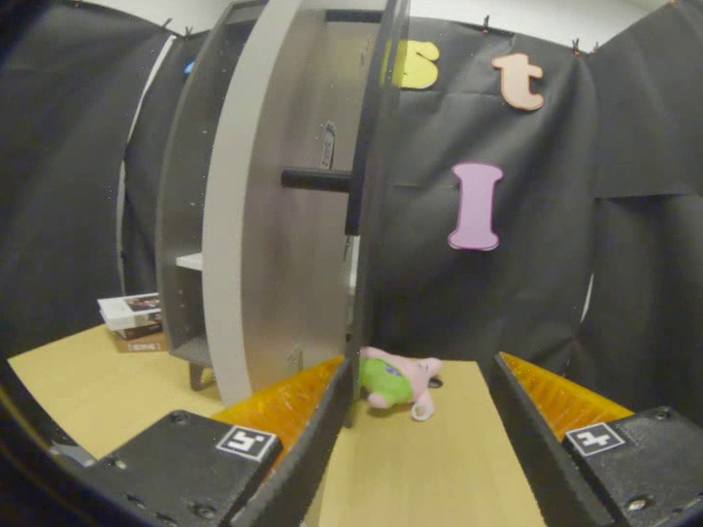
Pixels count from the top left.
**How far does the black cloth wall @ column 652, row 254 sit from the pale shelf @ column 190, row 261 (centimetres)?**
105 centimeters or so.

**Distance of the pale shelf @ column 190, row 261 from the lens (centimetres)?**
Around 55 centimeters.

**Please give distance of the point at column 385, row 325 from the plush toy @ column 400, row 382. Report lengths in centimetres.**
About 35 centimeters apart.

**is the camera less than 180 centimeters away from the point at column 200, row 45
Yes or no?**
yes

**What's the as-the-crow-flies distance from the point at column 644, row 270 to the point at column 428, row 18 (centimetres)?**
I get 115 centimeters.

**What's the range from the camera to the black cloth wall @ column 652, row 254 (centimetres)?**
The depth is 50 centimeters.

**Depth-wise, the point at column 503, row 99 or the plush toy @ column 400, row 382: which comes first?**
The plush toy @ column 400, row 382 sits closer.

